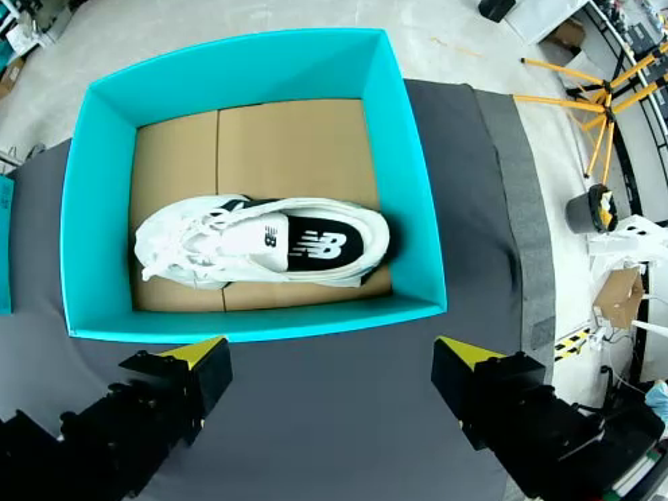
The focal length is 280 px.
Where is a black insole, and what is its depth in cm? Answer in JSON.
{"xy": [322, 244], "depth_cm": 30.2}
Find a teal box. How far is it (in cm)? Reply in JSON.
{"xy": [329, 62], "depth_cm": 29.4}
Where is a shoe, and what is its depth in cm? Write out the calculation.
Location: (202, 243)
Edges: (261, 201), (261, 280)
Size in pixels = 280 - 201 = 79 px
Real size ≈ 7.3 cm
Distance = focal length * real size / size in pixels = 280 * 7.3 / 79 = 25.9 cm
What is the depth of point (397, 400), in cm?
33.7
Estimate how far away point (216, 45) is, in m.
0.232
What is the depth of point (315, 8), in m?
1.271
